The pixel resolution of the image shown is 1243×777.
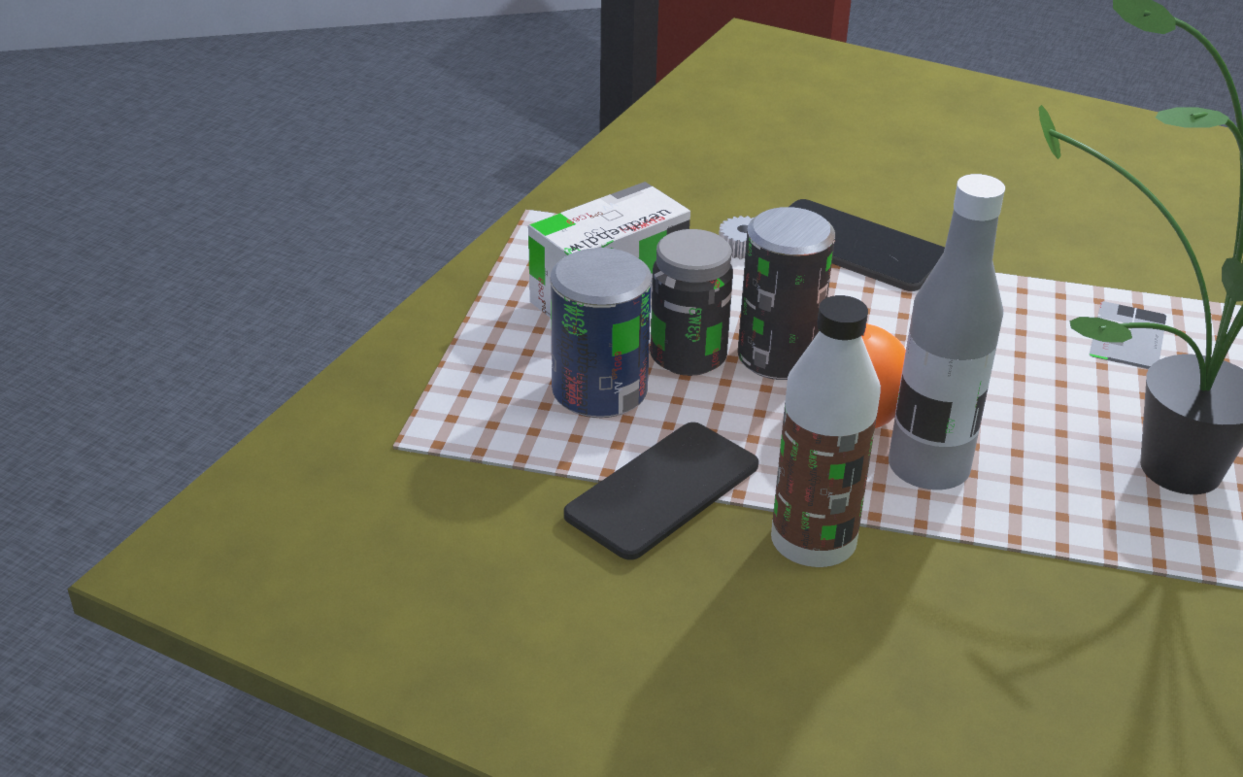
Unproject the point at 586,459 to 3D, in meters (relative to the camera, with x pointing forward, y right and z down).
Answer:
(1.085, -0.026, 0.052)

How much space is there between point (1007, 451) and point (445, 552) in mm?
421

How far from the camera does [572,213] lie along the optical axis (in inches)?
47.92

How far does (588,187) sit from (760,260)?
0.344 meters

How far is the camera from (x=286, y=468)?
1.076 metres

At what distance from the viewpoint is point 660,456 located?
3.534 feet

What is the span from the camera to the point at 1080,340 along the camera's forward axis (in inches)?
47.93

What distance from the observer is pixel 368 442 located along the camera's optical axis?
110.1cm

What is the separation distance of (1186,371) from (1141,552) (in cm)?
13.9

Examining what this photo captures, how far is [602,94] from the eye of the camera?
115.56 inches

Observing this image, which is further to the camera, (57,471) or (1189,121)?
(57,471)

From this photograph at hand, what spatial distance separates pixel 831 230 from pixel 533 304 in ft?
0.882

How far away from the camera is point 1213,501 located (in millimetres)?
1060

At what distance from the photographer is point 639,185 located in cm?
125.5

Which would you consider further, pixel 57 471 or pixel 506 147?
pixel 506 147

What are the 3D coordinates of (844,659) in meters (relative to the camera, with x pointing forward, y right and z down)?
(0.938, 0.141, 0.171)

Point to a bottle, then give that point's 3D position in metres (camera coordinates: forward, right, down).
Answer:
(826, 440), at (0.934, 0.129, 0.033)

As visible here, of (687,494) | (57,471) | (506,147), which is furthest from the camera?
(506,147)
